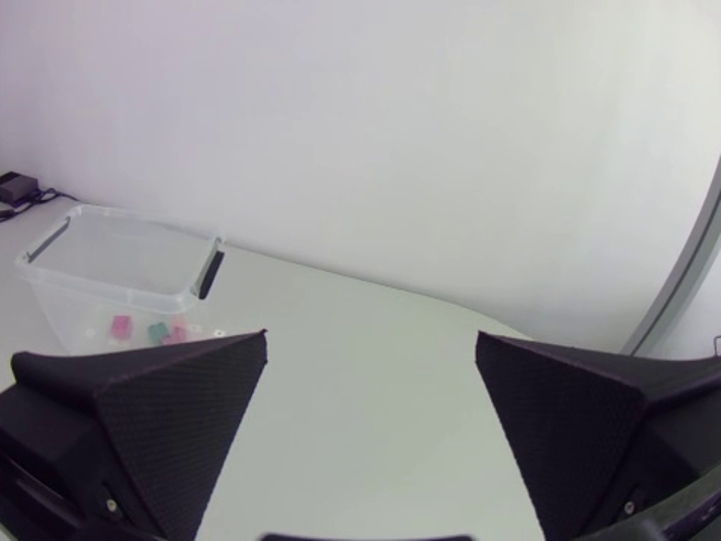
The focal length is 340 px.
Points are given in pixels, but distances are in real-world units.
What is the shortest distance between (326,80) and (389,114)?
0.136 m

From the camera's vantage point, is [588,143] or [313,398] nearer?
[313,398]

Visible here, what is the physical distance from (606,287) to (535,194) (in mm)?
343

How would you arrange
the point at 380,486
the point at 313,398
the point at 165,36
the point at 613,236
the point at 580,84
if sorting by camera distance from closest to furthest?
1. the point at 380,486
2. the point at 313,398
3. the point at 580,84
4. the point at 165,36
5. the point at 613,236

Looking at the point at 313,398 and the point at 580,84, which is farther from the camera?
the point at 580,84

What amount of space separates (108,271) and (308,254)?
426 mm

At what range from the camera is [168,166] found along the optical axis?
2.231ft

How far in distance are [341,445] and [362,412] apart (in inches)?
2.58

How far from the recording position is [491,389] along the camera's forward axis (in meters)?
0.092

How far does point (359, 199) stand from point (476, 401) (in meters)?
0.440

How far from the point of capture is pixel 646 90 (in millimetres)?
458

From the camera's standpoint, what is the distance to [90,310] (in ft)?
1.525

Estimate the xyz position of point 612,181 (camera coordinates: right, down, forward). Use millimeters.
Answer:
(544, -188, 575)

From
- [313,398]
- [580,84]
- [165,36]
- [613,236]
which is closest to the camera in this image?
[313,398]

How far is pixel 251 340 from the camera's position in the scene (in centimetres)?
9.2

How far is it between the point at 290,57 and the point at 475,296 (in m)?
0.646

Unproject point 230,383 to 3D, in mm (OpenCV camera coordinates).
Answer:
(-34, 30, 81)

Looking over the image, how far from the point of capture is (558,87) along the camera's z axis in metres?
0.506

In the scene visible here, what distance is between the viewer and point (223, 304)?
58.4 cm

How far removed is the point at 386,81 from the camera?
1.812 ft

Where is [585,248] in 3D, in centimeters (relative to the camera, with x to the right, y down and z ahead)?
(51.4, -4.4, 66.2)

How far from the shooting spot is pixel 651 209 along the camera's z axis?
58.7 centimetres

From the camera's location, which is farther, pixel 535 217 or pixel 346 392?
pixel 535 217
